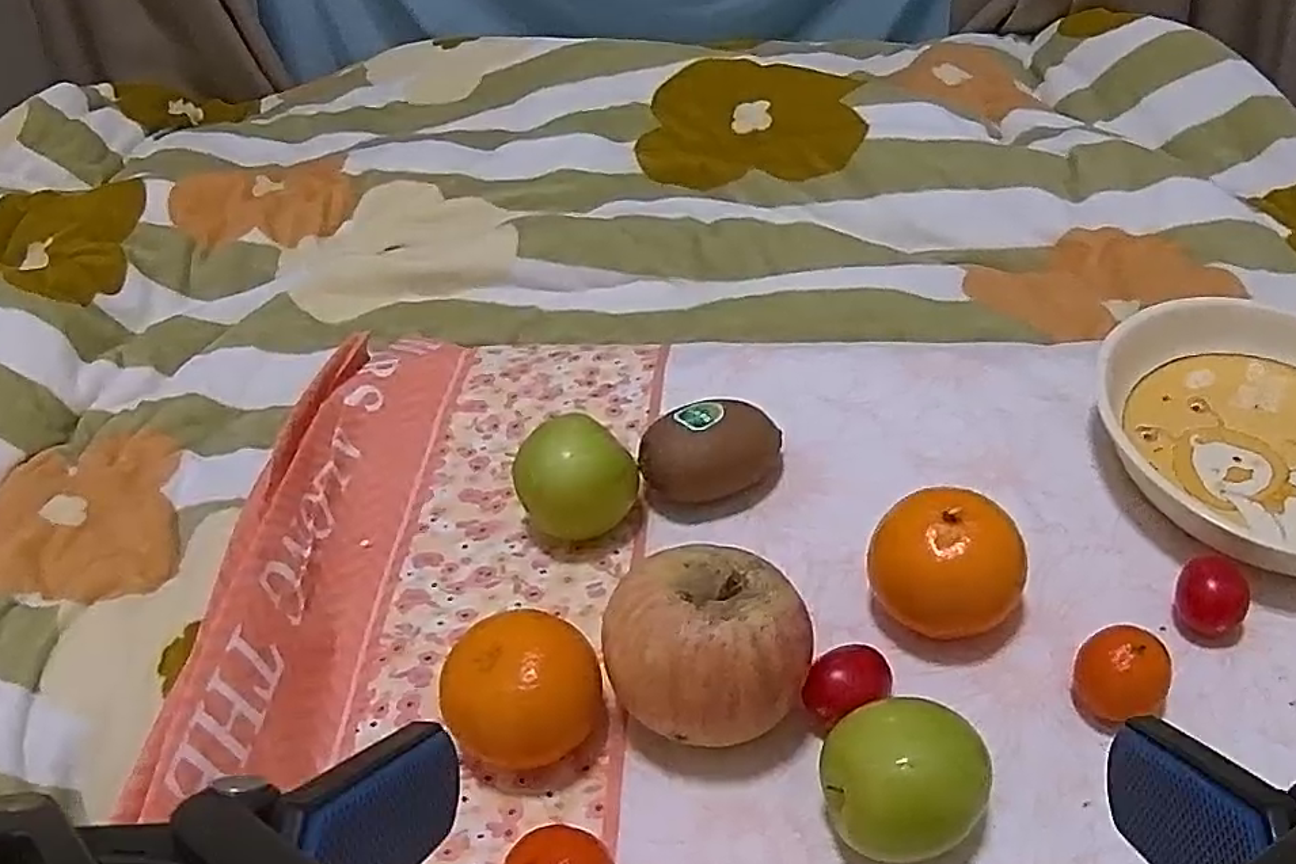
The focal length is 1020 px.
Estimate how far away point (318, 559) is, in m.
0.411
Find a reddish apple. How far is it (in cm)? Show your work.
Position in the image: (848, 674)
Edge pixels: (803, 703), (885, 658)
Apparent span = √((885 − 803)² + (703 − 658)²) = 94 px
True span ≈ 3.4 cm
Depth = focal length × true span / apparent span = 1020 × 3.4 / 94 = 36.9 cm
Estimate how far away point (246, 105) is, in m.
1.348
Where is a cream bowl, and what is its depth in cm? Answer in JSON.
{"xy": [1188, 326], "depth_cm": 50.9}
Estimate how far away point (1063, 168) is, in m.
0.996
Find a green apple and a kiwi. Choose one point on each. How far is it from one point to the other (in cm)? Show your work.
Green apple: at (908, 773), depth ≈ 30.1 cm
Kiwi: at (713, 448), depth ≈ 42.9 cm
Offset in the image plane ≈ 12.6 cm
Depth offset = 42.9 − 30.1 = 12.8 cm
Straight-line distance = √(offset in the image plane² + depth offset²) = √(12.6² + 12.8²) = 18.0 cm
